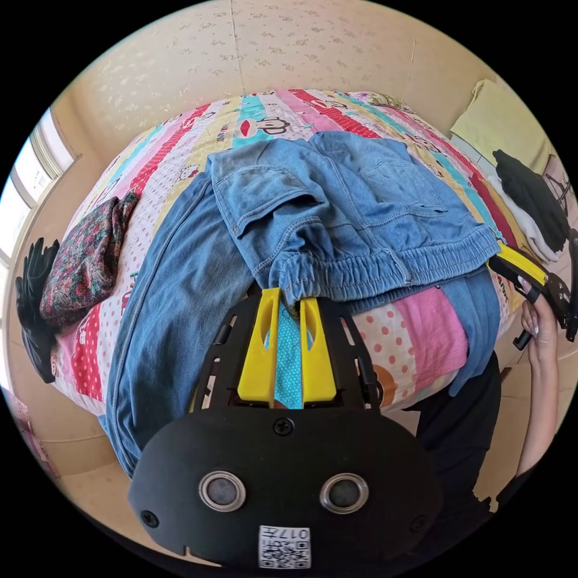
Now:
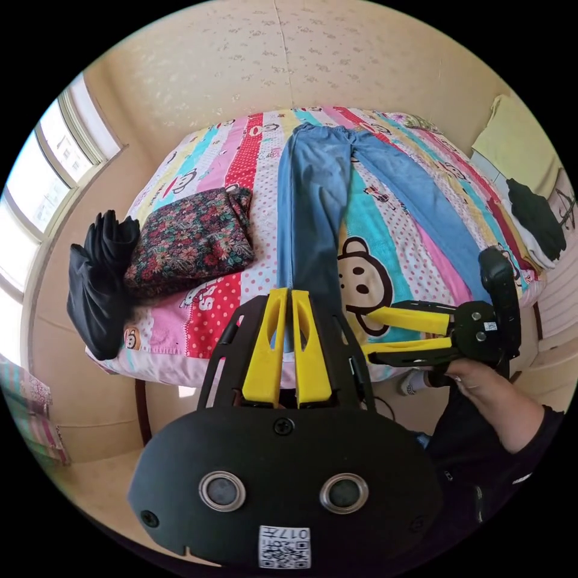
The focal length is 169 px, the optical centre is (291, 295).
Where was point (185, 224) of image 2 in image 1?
[75, 249]
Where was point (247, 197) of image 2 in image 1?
[130, 204]
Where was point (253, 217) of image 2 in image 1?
[129, 228]
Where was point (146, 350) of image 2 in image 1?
[62, 377]
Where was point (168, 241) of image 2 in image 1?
[60, 270]
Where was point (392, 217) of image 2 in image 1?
hidden
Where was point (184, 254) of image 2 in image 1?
[64, 286]
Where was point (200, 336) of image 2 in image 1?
[78, 372]
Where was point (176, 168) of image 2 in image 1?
[110, 176]
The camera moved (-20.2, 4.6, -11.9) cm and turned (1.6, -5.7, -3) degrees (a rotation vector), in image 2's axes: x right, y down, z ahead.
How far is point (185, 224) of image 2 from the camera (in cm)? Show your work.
Same point in image 1: (75, 249)
Lens distortion: too large to triangulate
Depth by eye ≈ 33.5 cm
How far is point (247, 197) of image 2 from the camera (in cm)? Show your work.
Same point in image 1: (130, 204)
Lens distortion: too large to triangulate
Depth by eye ≈ 38.8 cm
